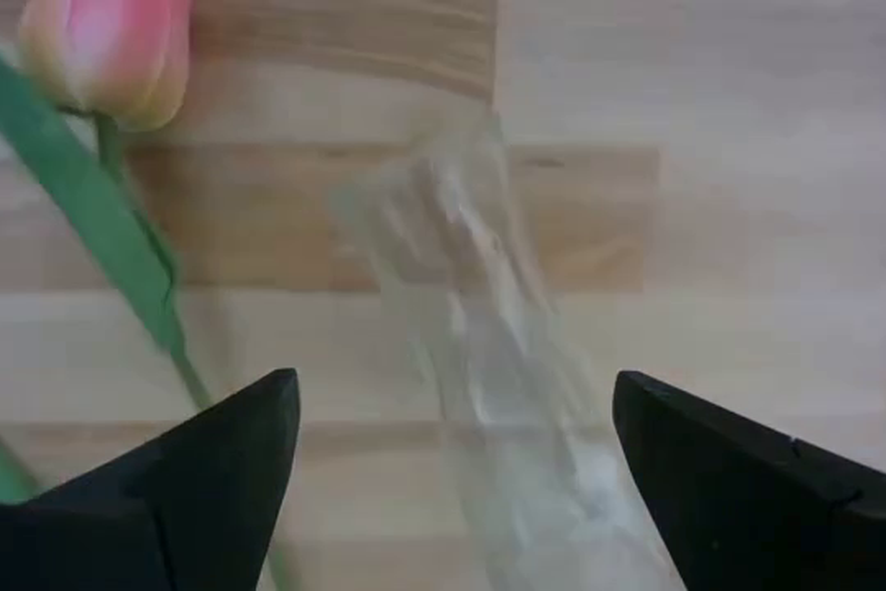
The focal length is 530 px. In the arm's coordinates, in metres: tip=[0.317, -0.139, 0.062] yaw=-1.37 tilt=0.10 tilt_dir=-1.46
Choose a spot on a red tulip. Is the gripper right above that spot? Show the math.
Red tulip: at (102, 46)
Spot straight below the gripper: (425, 295)
Offset right in the image ≈ -0.074 m
Offset up in the image ≈ 0.069 m
Image right, in the arm's axes = (cos(yaw), sin(yaw)) = (cos(-1.37), sin(-1.37)) = (0.199, -0.980)
Image up, in the arm's axes = (-sin(yaw), cos(yaw)) = (0.980, 0.199)
Move = offset right · image right + offset up · image up = -0.074 · (0.199, -0.980) + 0.069 · (0.980, 0.199) = (0.053, 0.086) m
Target = tip + move = (0.317, -0.139) + (0.053, 0.086) = (0.370, -0.053) m
Distance to move = √(0.053² + 0.086²) = 0.101 m
Lined up (within 0.02 m)? 0.101 ≥ 0.02, so no
